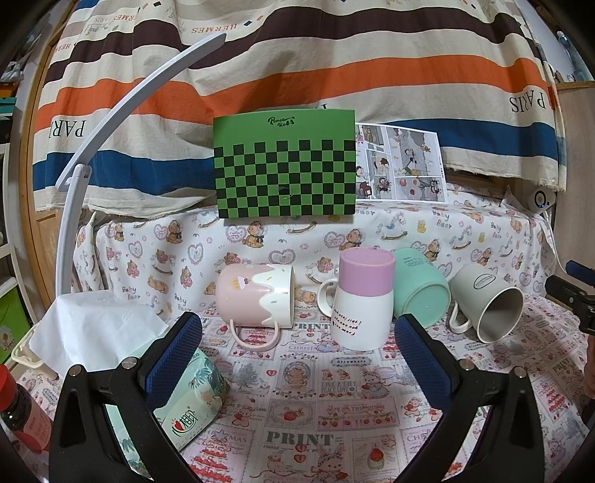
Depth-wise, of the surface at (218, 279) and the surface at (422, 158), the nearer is the surface at (218, 279).
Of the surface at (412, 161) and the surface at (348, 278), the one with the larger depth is the surface at (412, 161).
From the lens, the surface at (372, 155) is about 38.2 centimetres away.
